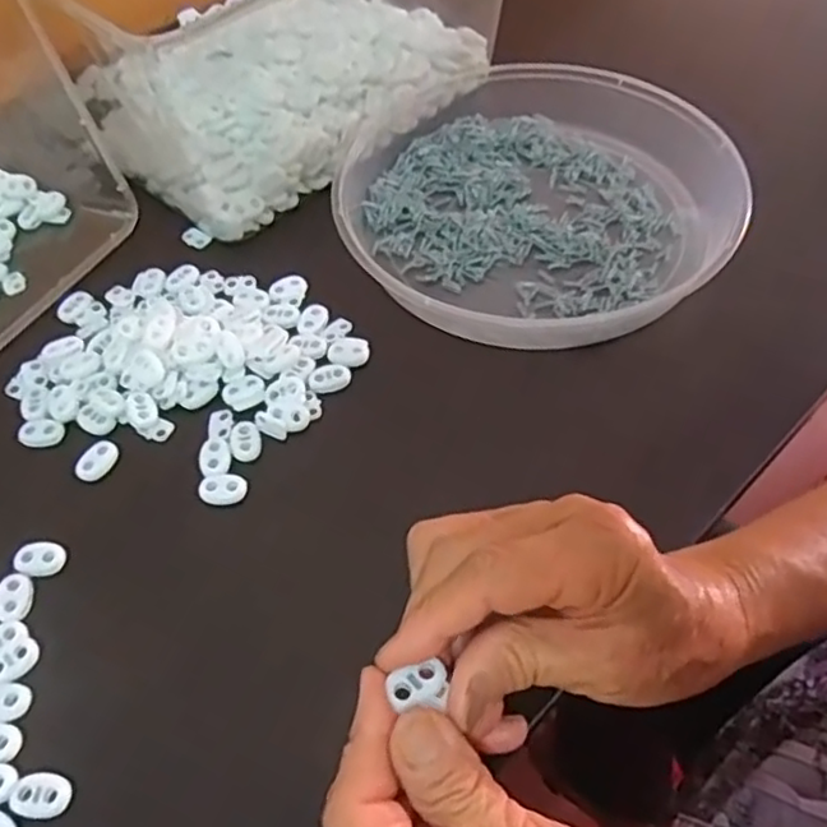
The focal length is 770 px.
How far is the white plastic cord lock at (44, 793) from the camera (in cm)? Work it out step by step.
Opposite edges: (9, 796), (72, 796)
True size ~ 2.4 cm
Apparent size = 72 - 9 = 63 px
Depth = focal length * true size / apparent size = 770 * 2.4 / 63 = 29.3 cm
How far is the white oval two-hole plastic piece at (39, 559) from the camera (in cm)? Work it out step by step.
Opposite edges: (13, 559), (66, 559)
True size ~ 2.5 cm
Apparent size = 66 - 13 = 53 px
Depth = focal length * true size / apparent size = 770 * 2.5 / 53 = 36.3 cm
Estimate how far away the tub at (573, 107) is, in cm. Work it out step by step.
Opposite edges: (331, 205), (752, 205)
True size ~ 25.5 cm
Apparent size = 752 - 331 = 421 px
Depth = focal length * true size / apparent size = 770 * 25.5 / 421 = 46.6 cm
